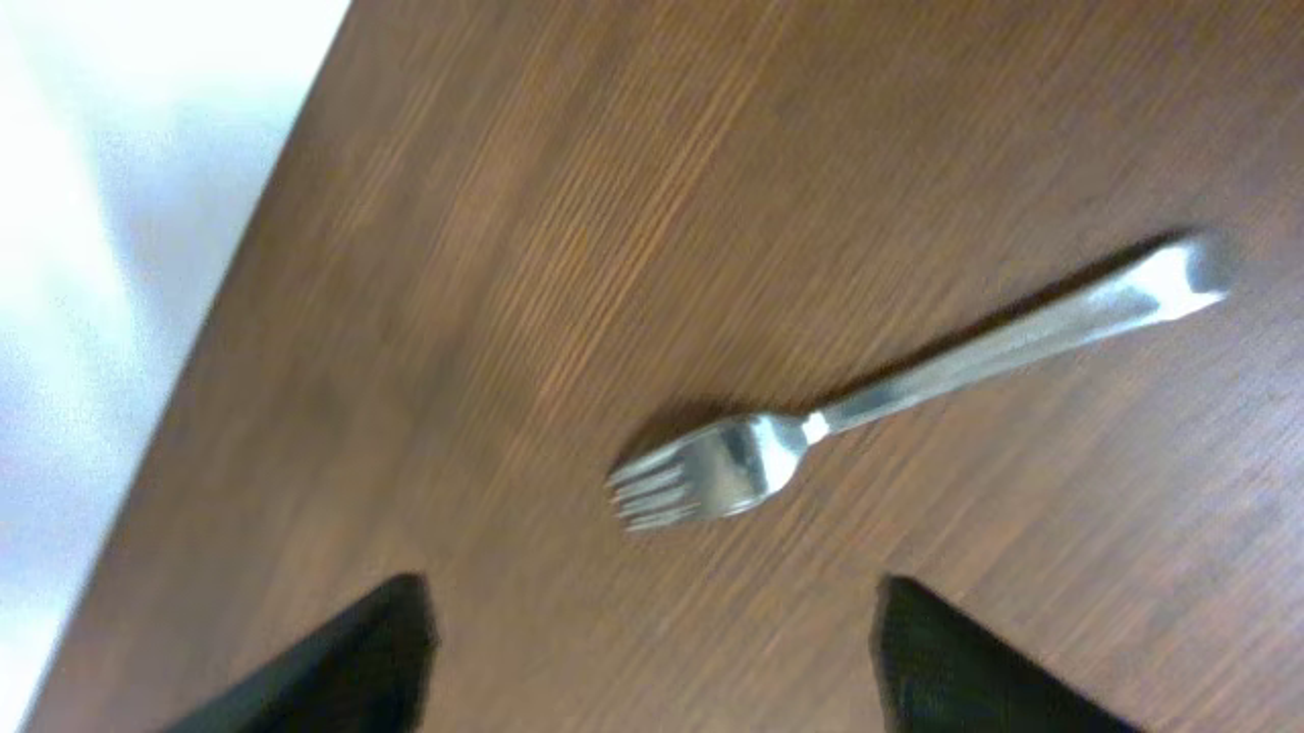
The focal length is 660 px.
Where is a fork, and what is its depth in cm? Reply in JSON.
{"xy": [895, 398], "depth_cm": 19.7}
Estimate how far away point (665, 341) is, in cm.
21.6
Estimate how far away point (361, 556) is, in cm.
25.6
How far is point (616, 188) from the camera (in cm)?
21.6
